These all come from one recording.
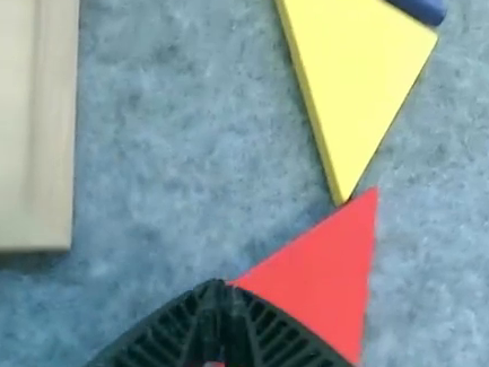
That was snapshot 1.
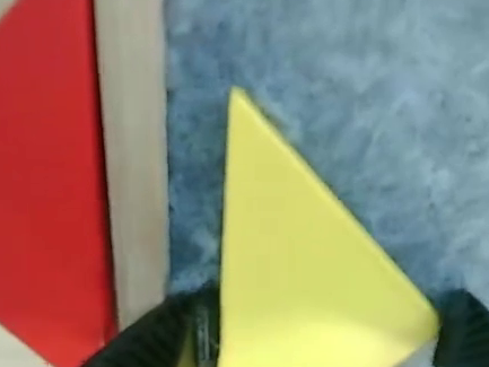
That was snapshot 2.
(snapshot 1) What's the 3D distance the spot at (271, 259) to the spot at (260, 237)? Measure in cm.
1.0 cm.
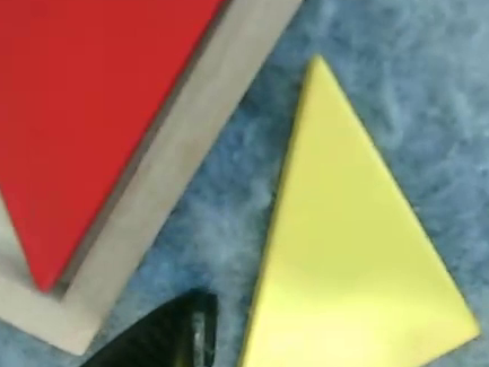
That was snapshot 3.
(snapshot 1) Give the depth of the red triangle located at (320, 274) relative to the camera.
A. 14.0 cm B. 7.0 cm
A.
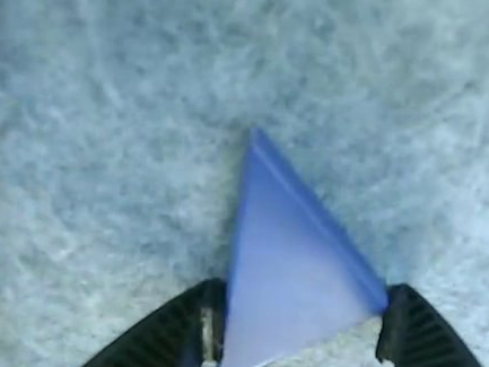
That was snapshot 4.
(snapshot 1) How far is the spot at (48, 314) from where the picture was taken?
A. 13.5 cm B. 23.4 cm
A.
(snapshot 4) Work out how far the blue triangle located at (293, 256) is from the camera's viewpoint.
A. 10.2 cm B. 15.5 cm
A.
